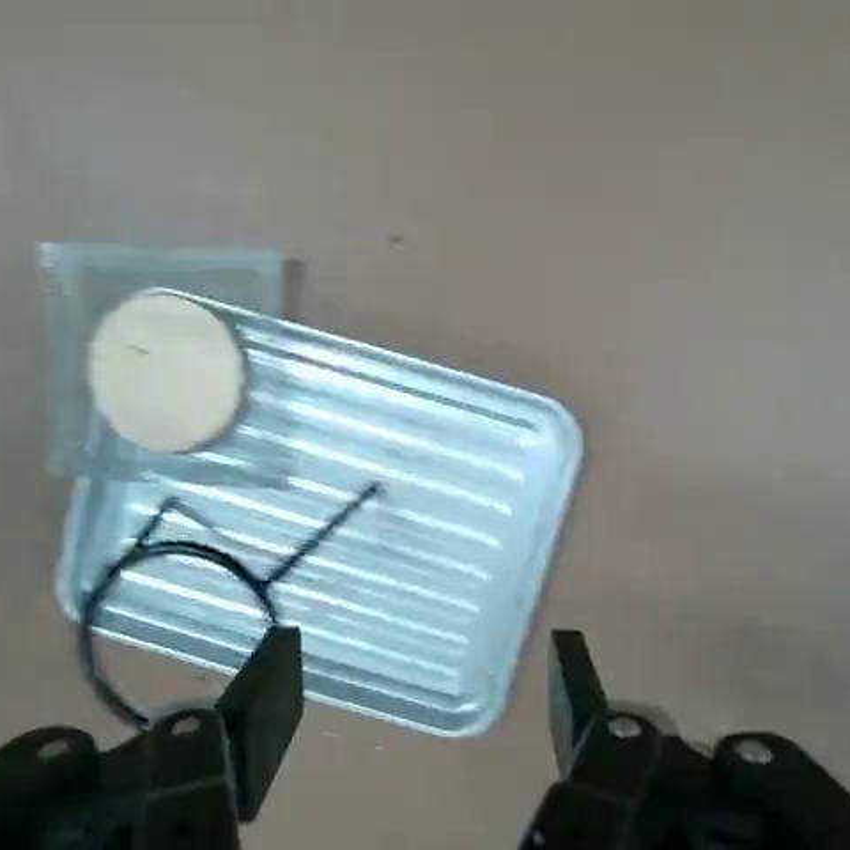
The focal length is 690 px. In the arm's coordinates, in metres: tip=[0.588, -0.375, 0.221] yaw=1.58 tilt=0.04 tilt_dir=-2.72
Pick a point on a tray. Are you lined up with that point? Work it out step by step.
Tray: at (445, 533)
Spot straight below the gripper: (461, 490)
Error right in the image ≈ -0.009 m
Error up in the image ≈ -0.024 m
Image right, in the arm's axes = (cos(yaw), sin(yaw)) = (cos(1.58), sin(1.58)) = (-0.009, 1.000)
Image up, in the arm's axes = (-sin(yaw), cos(yaw)) = (-1.000, -0.009)
Move = error right * image right + error up * image up = -0.009 * (-0.009, 1.000) + (-0.024) * (-1.000, -0.009) = (0.024, -0.009) m
Goal = tip + move = (0.588, -0.375) + (0.024, -0.009) = (0.612, -0.384) m
Distance to move = sqrt(0.024^2 + (-0.009)^2) = 0.026 m
Lined up (within 0.02 m)? 0.026 >= 0.02, so no
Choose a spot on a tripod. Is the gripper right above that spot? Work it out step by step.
Tripod: at (179, 548)
Spot straight below the gripper: (461, 490)
Error right in the image ≈ -0.158 m
Error up in the image ≈ -0.033 m
Image right, in the arm's axes = (cos(yaw), sin(yaw)) = (cos(1.58), sin(1.58)) = (-0.009, 1.000)
Image up, in the arm's axes = (-sin(yaw), cos(yaw)) = (-1.000, -0.009)
Move = error right * image right + error up * image up = -0.158 * (-0.009, 1.000) + (-0.033) * (-1.000, -0.009) = (0.034, -0.158) m
Goal = tip + move = (0.588, -0.375) + (0.034, -0.158) = (0.622, -0.533) m
Distance to move = sqrt(0.034^2 + (-0.158)^2) = 0.162 m
Lined up (within 0.02 m)? 0.162 >= 0.02, so no
